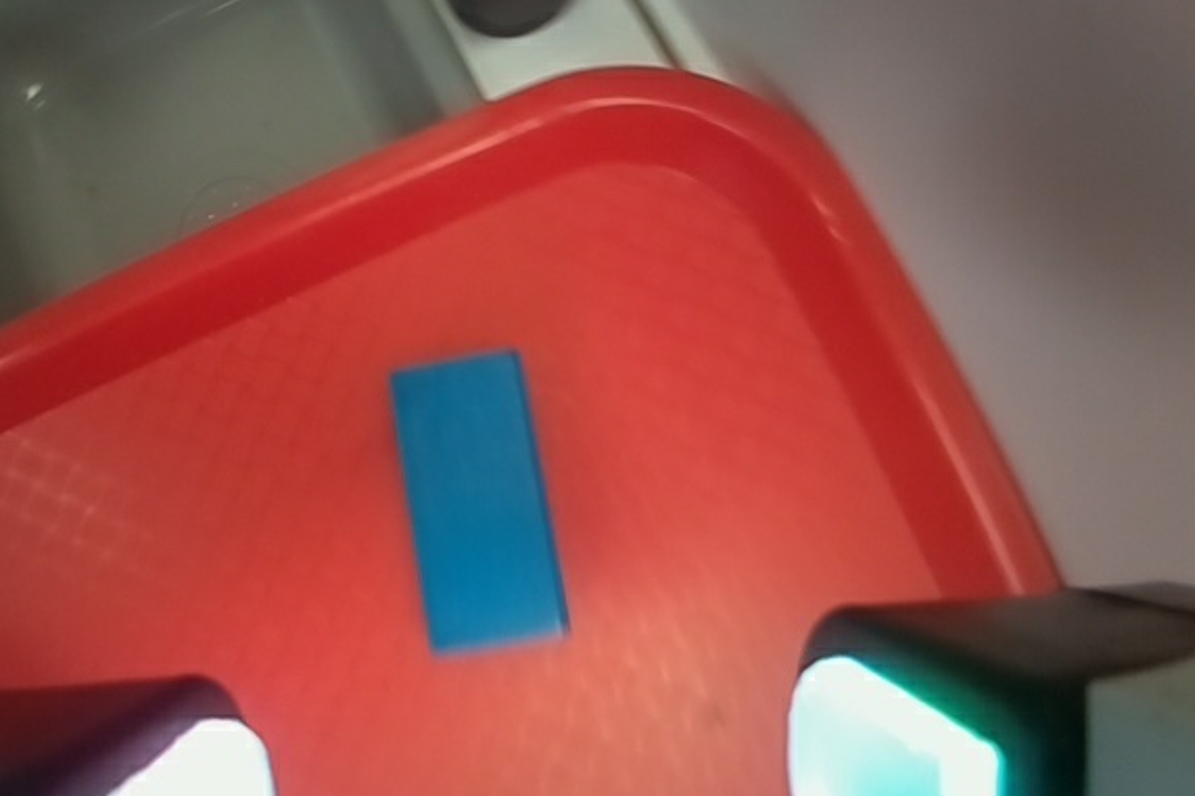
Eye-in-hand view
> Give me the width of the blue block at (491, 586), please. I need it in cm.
Looks like 2.9 centimetres.
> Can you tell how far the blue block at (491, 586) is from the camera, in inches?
About 5.8 inches from the camera.
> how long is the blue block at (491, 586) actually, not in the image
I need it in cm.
6.2 centimetres or so.
